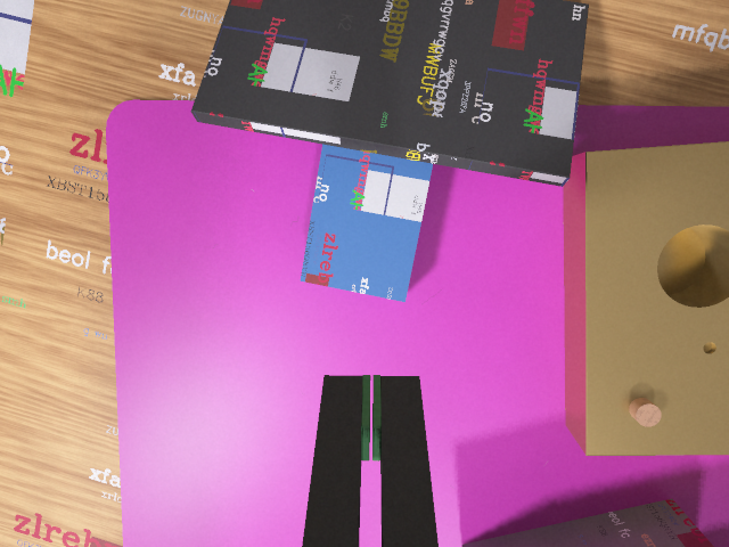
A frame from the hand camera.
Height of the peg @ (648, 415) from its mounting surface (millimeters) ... 7 mm
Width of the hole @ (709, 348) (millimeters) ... 6 mm
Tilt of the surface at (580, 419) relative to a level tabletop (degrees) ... 90 deg
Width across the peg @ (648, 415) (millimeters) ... 11 mm
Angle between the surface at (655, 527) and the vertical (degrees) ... 0 deg
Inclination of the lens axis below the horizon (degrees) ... 80 deg
